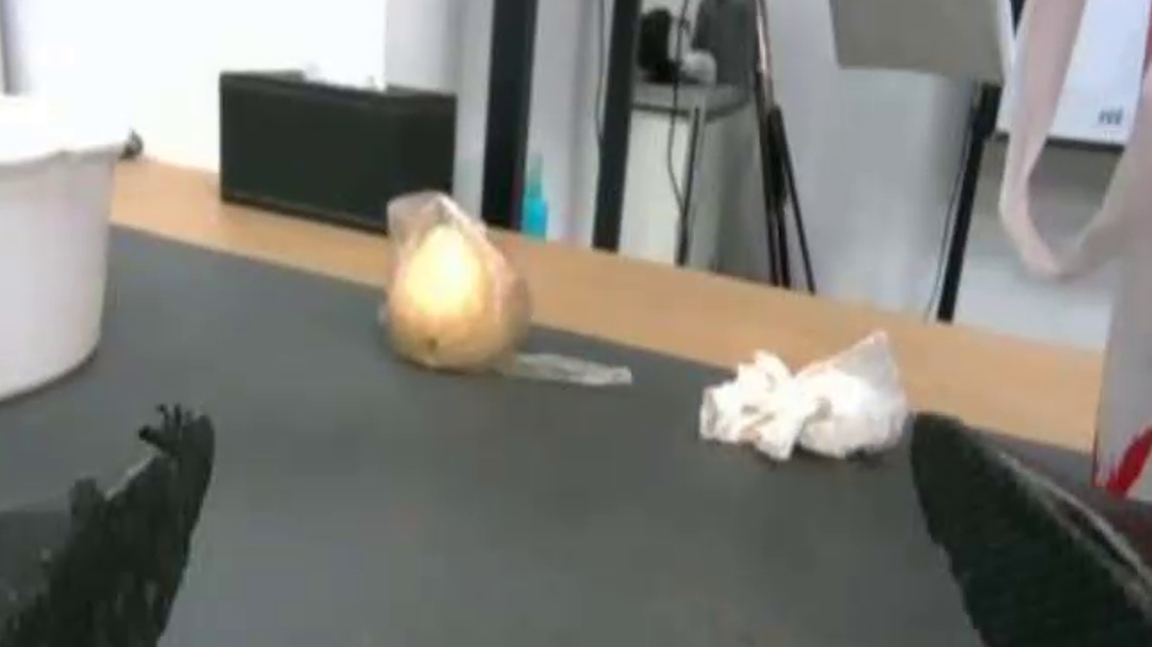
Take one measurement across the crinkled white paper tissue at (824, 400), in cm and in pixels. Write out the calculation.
True size ≈ 11.4 cm
Edge pixels: (699, 424), (900, 387)
Size in the image = √((900 − 699)² + (424 − 387)²) = 204 px
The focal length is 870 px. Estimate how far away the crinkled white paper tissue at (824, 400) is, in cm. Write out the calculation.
Depth = focal length × true size / size in the image = 870 × 11.4 / 204 = 48.6 cm
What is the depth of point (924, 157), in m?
2.686
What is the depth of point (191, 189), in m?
0.909
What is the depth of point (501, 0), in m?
0.982
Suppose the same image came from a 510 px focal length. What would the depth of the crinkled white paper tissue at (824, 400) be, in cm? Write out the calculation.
Depth = focal length × true size / size in the image = 510 × 11.4 / 204 = 28.5 cm
